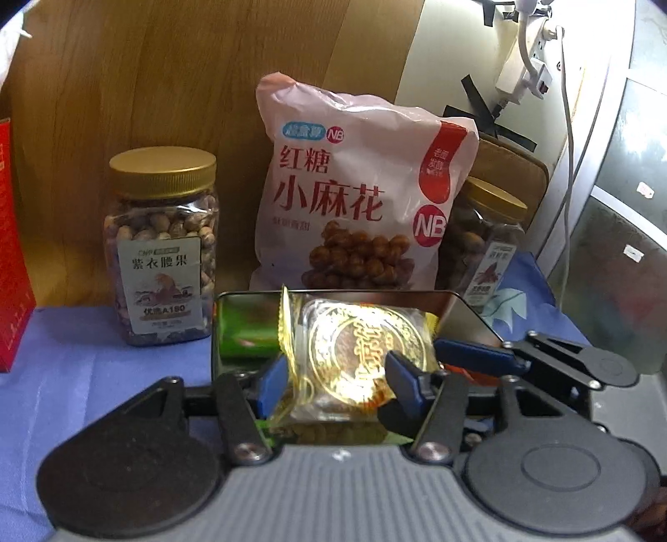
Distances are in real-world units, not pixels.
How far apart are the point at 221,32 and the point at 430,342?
0.988 feet

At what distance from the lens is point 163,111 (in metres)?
0.213

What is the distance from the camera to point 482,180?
392mm

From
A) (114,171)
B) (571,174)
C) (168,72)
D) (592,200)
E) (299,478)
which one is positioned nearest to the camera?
(299,478)

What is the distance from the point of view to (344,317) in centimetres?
16.8

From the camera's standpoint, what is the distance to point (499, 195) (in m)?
0.331

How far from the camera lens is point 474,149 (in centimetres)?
31.0

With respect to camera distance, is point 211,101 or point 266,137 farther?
point 266,137

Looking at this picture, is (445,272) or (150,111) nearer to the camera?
(150,111)

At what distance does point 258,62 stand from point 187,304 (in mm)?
225

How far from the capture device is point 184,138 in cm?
23.7

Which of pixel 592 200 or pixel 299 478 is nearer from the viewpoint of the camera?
pixel 299 478

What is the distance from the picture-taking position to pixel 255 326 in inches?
7.82

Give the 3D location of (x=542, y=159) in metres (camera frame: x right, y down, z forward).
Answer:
(0.377, -0.238, 0.455)

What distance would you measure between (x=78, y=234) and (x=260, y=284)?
0.692 ft

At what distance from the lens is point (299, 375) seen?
14.2 cm

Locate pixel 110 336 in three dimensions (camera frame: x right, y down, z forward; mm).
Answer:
(-211, 46, 224)

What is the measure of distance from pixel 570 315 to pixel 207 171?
25.69 inches

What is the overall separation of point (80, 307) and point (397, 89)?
1.356 ft

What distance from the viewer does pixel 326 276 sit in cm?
30.0

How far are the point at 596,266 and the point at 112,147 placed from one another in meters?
0.747

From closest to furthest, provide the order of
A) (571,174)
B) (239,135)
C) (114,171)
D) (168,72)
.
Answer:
(114,171) < (168,72) < (239,135) < (571,174)

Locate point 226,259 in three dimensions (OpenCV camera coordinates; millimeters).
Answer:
(-125, -29, 320)
